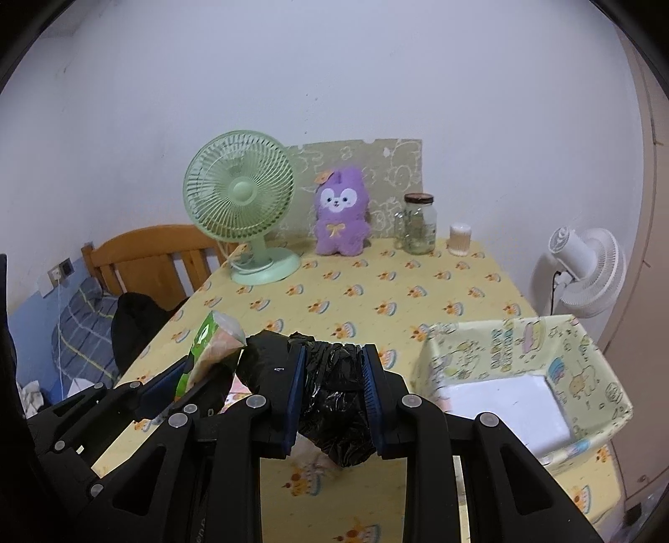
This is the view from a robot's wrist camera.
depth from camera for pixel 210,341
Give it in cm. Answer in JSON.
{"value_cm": 12.3}
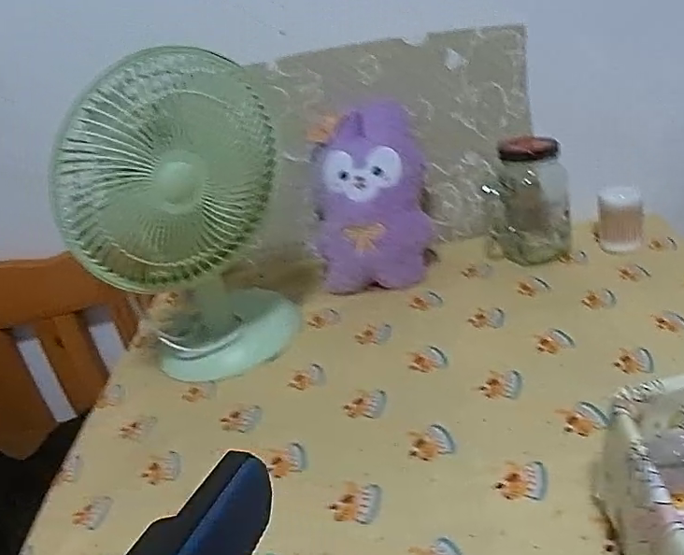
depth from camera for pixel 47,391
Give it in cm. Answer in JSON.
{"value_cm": 89.0}
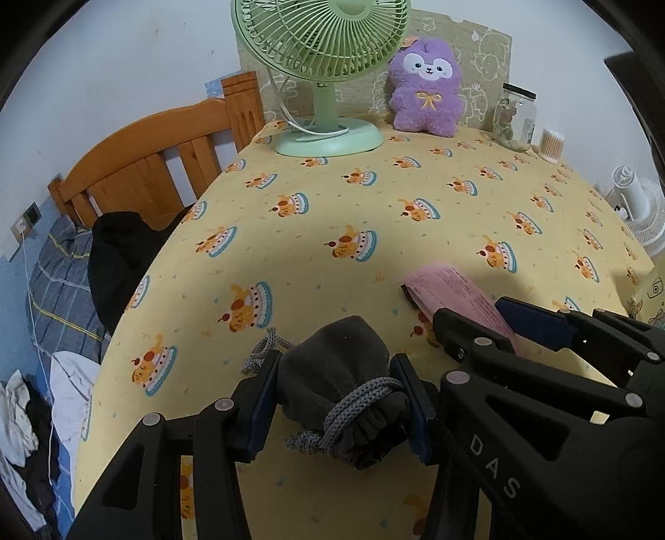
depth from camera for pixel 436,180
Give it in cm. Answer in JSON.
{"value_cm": 25.2}
